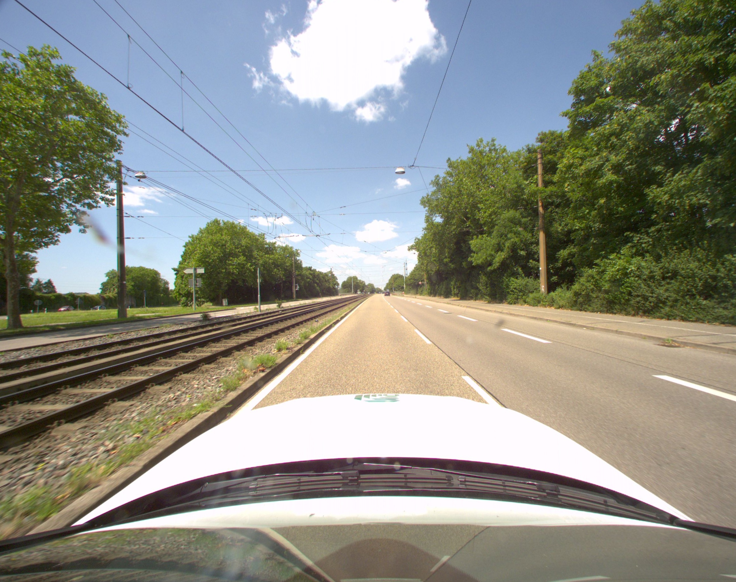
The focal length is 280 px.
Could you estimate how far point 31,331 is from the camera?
14.1 metres

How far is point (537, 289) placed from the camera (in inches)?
863

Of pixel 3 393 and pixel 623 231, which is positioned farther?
pixel 623 231

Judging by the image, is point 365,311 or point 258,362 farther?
point 365,311

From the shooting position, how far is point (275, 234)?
68.3 feet

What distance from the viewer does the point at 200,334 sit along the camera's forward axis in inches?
422

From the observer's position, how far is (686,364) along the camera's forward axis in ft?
18.4

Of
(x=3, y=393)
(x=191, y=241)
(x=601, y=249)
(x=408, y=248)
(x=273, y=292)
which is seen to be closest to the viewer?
(x=3, y=393)

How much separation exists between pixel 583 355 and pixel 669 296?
8778 mm

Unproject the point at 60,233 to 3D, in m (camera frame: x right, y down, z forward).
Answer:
(-19.49, -3.44, 17.20)

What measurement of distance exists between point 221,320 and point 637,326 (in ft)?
63.4

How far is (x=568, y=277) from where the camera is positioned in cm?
2252

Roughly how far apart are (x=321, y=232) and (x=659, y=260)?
18841 mm

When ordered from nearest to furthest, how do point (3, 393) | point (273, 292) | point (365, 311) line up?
point (3, 393) < point (365, 311) < point (273, 292)

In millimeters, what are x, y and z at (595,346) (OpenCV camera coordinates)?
(5968, 1507, 7408)

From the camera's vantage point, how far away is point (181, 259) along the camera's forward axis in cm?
5756

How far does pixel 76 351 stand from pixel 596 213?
21686 mm

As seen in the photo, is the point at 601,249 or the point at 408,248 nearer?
the point at 601,249

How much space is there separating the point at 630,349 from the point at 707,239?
731 cm

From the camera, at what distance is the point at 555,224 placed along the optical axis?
22.1 metres

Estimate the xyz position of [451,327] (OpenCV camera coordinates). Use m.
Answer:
(3.19, 1.54, 11.28)

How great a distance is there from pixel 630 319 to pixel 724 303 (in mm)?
2506

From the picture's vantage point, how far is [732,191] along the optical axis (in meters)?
9.13
